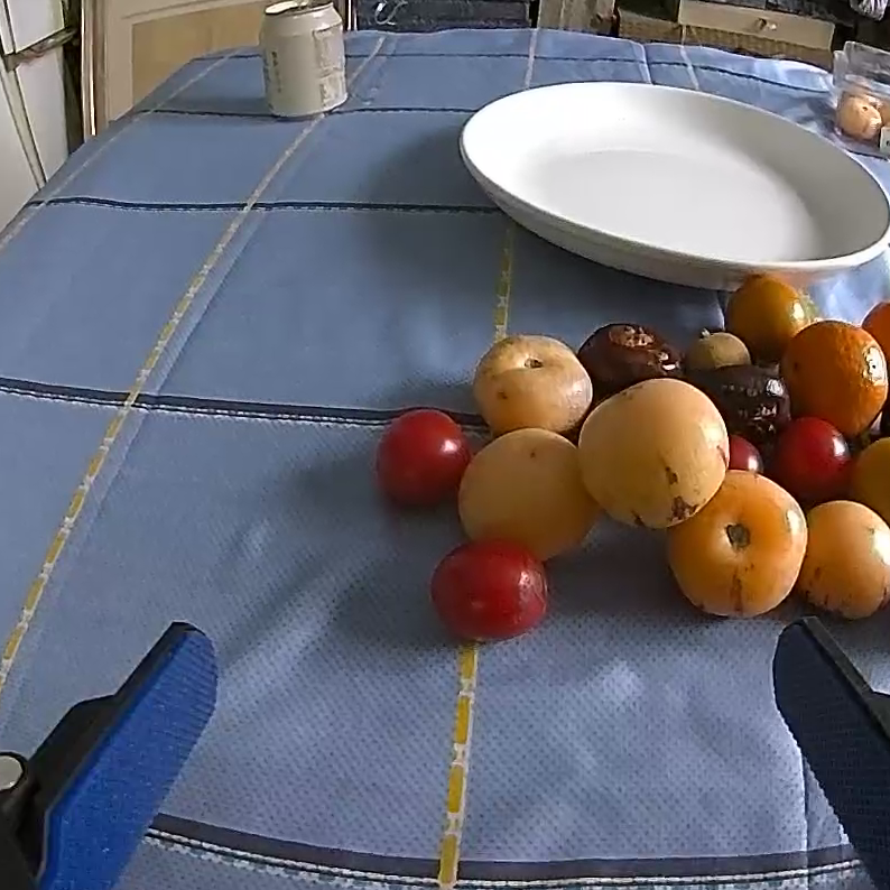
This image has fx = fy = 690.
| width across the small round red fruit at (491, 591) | 3.3 centimetres. |
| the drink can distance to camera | 43.0 centimetres. |
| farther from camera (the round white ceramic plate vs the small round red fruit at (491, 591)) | The round white ceramic plate. |
